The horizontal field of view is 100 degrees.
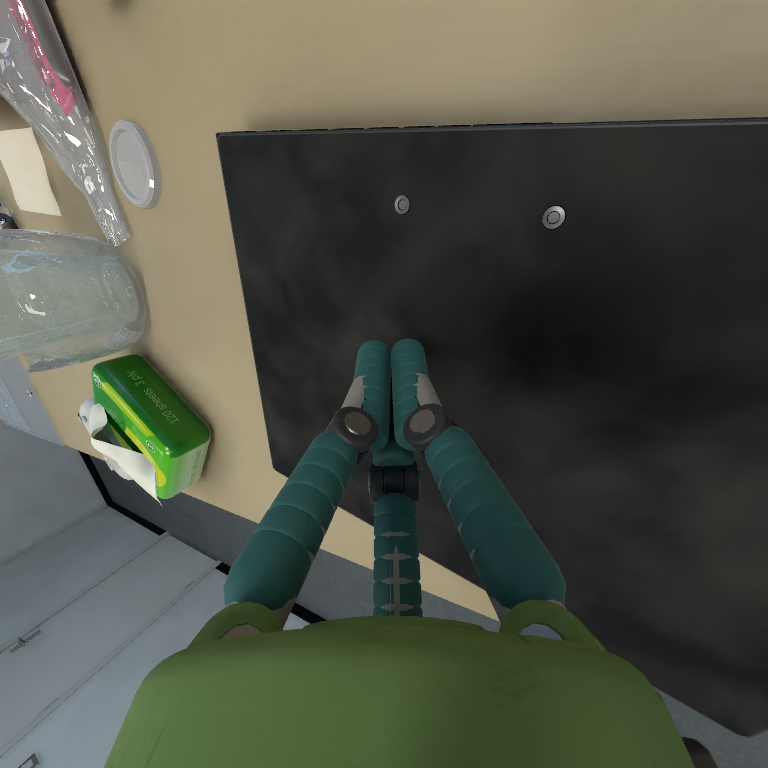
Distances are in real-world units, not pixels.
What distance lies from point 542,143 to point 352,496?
0.219 metres

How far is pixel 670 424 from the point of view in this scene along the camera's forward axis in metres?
0.114

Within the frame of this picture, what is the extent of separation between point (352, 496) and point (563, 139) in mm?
222

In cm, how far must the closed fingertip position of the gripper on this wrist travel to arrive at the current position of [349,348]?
5.3

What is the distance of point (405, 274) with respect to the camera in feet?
0.461

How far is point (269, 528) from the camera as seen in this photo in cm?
6.4

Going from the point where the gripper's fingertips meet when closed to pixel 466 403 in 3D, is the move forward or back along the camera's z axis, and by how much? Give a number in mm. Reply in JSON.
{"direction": "forward", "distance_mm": 23}

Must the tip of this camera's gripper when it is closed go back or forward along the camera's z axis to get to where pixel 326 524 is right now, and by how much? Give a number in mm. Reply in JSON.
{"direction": "back", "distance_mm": 59}

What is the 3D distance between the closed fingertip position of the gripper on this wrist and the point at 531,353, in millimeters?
56

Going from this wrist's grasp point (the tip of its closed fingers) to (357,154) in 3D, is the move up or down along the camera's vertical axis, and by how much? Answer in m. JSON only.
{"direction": "up", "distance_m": 0.088}

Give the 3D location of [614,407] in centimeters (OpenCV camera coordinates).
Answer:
(8.6, 0.9, 12.0)

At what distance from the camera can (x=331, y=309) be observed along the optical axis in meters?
0.170

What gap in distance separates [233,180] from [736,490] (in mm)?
252

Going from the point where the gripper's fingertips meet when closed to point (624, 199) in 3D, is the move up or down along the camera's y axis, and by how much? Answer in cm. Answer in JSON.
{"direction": "up", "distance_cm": 5.1}

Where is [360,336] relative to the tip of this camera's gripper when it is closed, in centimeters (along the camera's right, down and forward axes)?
(-1.5, -2.1, 3.8)

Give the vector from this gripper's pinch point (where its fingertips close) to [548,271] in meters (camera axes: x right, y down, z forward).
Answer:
(0.055, -0.035, -0.017)

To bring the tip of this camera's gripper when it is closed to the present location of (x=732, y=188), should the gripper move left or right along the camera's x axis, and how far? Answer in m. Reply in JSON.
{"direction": "right", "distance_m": 0.088}

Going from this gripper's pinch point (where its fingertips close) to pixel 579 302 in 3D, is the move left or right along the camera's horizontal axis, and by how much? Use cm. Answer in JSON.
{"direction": "right", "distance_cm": 6.5}

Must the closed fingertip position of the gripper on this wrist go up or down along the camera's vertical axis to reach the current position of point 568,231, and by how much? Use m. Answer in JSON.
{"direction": "up", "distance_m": 0.046}

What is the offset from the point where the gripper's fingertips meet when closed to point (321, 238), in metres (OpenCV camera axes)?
(-0.033, -0.066, 0.025)
